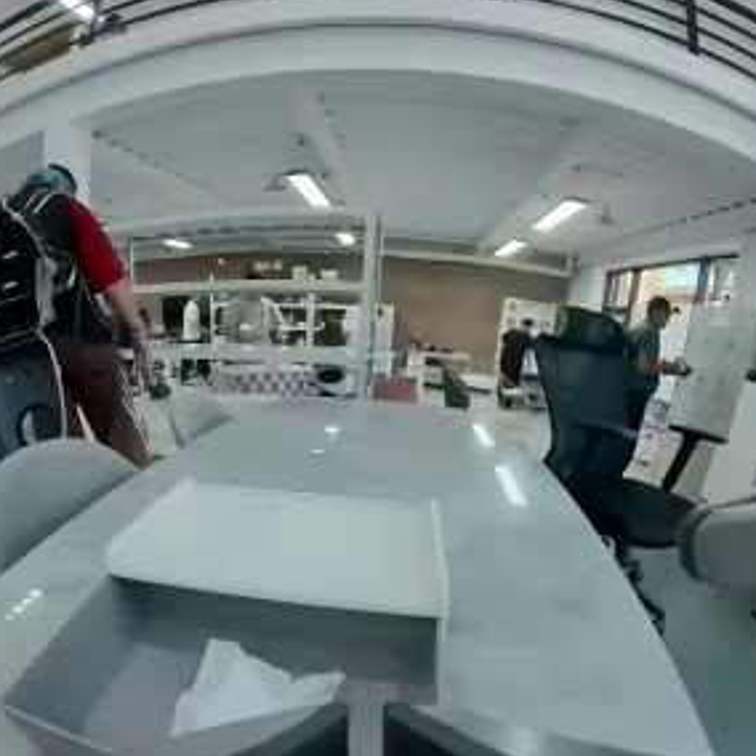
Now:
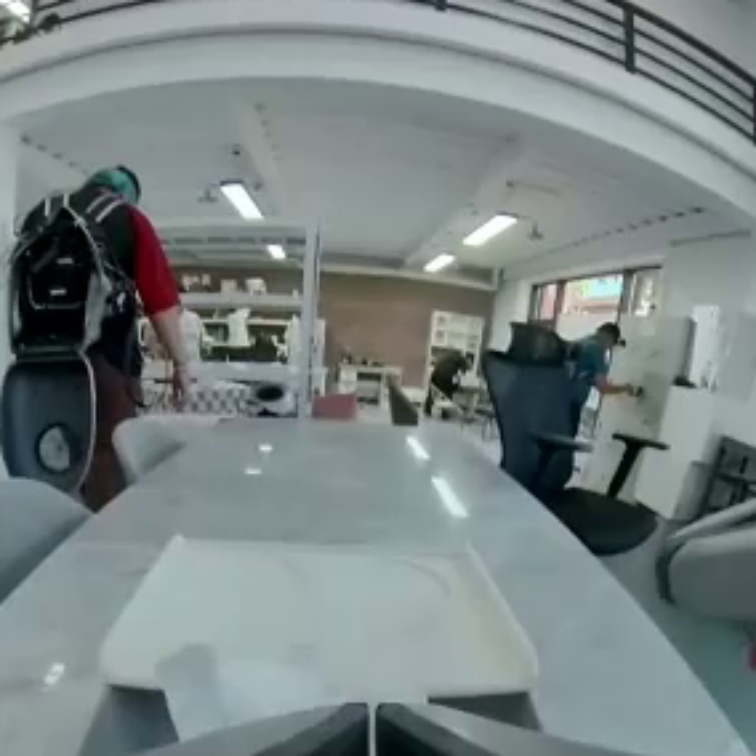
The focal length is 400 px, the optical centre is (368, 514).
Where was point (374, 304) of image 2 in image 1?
[444, 290]
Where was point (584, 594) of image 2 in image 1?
[572, 566]
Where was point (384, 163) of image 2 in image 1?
[449, 149]
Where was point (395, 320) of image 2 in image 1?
[466, 306]
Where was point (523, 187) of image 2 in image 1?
[591, 172]
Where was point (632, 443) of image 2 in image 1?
[689, 435]
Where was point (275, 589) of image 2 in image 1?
[252, 522]
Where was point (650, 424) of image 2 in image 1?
[720, 419]
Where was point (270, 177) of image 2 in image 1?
[336, 165]
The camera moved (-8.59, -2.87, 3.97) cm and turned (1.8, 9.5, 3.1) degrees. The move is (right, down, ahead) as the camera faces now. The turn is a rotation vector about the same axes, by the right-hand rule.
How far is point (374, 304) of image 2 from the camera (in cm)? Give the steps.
Same point in image 1: (444, 290)
Lens distortion: too large to triangulate
Depth ≈ 495.5 cm
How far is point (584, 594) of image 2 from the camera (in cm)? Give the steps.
Same point in image 1: (572, 566)
Lens distortion: too large to triangulate
Depth ≈ 42.4 cm
